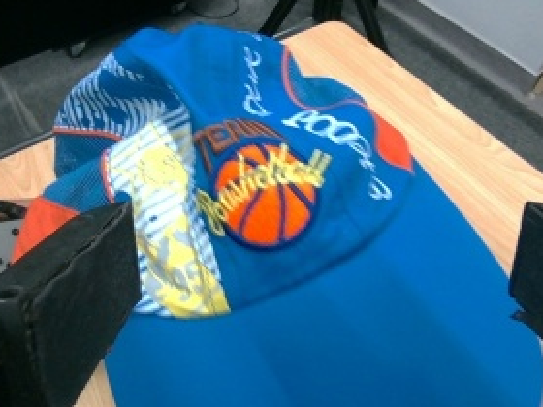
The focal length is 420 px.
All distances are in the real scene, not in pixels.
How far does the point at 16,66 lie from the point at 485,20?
1659mm

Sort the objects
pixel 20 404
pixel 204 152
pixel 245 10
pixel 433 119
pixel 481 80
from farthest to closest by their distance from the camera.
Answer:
pixel 245 10
pixel 481 80
pixel 433 119
pixel 204 152
pixel 20 404

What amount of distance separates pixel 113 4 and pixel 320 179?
5.102ft

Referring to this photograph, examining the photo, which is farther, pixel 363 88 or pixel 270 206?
pixel 363 88

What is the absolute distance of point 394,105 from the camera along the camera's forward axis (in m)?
0.520

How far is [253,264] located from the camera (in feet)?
0.451

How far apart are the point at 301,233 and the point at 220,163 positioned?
34 mm

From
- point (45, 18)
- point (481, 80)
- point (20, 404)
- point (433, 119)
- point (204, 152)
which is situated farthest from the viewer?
point (481, 80)

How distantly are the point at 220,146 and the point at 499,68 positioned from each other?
5.270ft

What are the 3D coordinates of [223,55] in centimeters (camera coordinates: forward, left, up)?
(17.8, 2.0, 6.3)

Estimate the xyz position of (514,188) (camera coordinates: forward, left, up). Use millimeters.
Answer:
(445, -264, 16)

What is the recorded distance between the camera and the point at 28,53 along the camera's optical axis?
1390mm

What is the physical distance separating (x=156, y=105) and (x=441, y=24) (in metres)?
1.671

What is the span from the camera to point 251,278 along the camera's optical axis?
0.457 ft

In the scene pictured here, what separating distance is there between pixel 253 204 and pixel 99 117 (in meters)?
0.093

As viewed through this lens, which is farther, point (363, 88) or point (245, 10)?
point (245, 10)

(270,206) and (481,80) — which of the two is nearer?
(270,206)

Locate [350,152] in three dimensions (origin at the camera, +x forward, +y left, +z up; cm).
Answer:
(14.7, -2.8, 1.8)

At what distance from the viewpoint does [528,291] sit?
0.282 ft

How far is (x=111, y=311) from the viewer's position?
82 millimetres

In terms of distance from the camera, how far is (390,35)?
1.605 meters

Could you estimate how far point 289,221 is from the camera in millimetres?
134

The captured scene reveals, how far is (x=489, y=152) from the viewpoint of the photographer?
47.5 cm
